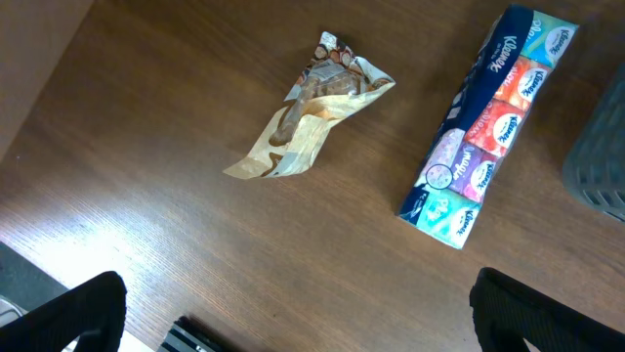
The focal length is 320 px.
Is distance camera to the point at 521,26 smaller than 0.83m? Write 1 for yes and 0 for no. 1
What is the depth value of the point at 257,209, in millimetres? Approximately 413mm.
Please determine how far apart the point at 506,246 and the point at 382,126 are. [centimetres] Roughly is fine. Approximately 21cm.
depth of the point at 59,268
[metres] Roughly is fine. Approximately 0.44m.
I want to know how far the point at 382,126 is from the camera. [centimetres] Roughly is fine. Approximately 40cm.
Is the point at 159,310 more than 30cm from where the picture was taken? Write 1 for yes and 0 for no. 1
